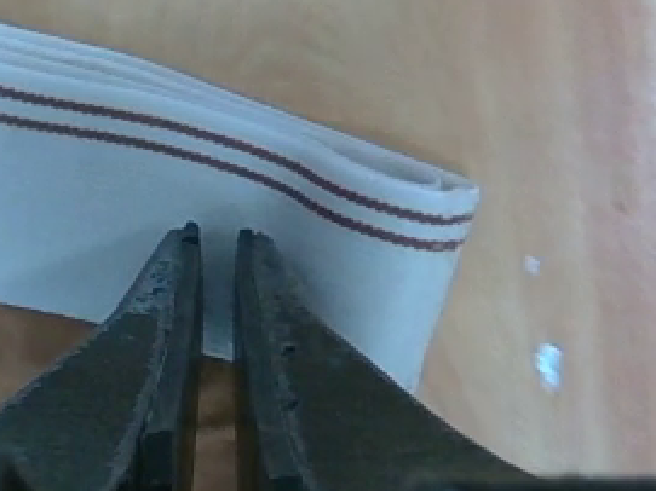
Q: please estimate depth for the spot at (35,165)
Use inches.
A: 6.1 inches
Q: Tell me the distance between the camera and the spot at (332,320). Use inches.
A: 6.1 inches
Q: Say which is nearer to the lens: the spot at (158,409) or the spot at (652,73).
A: the spot at (158,409)
Q: depth from camera for the spot at (1,175)
Use inches.
A: 6.1 inches
Q: Estimate the distance between the camera and the spot at (429,368). Use inches.
A: 6.4 inches
Q: In this picture, how far from the camera is the spot at (398,209) (inches)?
A: 5.9 inches
